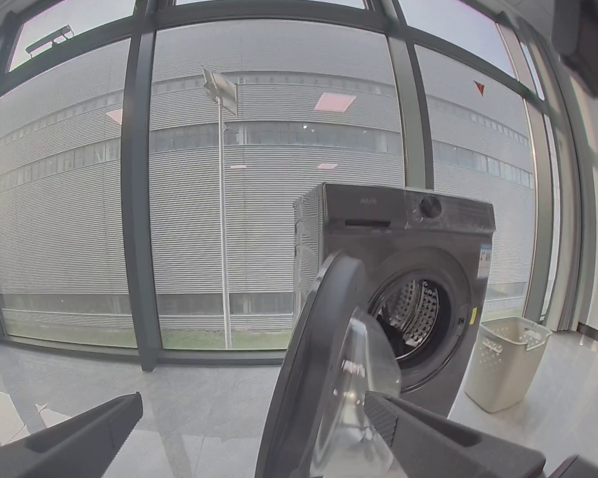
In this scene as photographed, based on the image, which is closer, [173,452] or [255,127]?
[173,452]

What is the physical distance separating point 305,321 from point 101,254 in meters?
1.32

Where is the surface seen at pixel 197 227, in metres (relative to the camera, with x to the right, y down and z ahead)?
(-0.509, -0.069, 1.126)

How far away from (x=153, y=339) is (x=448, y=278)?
132.8 centimetres

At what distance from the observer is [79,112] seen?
3.031 feet

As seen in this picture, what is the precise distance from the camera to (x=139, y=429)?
1.814 ft

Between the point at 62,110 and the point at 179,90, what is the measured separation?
777 mm

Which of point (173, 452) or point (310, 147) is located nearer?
point (173, 452)

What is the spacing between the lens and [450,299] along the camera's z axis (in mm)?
650

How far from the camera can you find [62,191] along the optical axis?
922mm

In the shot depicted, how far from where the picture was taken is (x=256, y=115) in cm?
115.1

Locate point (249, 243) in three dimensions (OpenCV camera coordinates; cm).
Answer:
(-24.9, 2.2, 118.0)

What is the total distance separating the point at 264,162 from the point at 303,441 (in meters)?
1.17

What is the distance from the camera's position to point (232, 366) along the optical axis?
3.607 ft

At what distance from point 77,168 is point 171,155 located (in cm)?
58.3

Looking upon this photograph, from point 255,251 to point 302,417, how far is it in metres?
1.03

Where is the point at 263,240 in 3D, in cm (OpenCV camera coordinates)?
(-18.1, 0.5, 119.1)

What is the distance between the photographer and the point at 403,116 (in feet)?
4.24

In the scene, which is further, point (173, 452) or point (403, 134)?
point (403, 134)

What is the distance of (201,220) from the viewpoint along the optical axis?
112.8 cm

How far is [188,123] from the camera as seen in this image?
3.571 feet
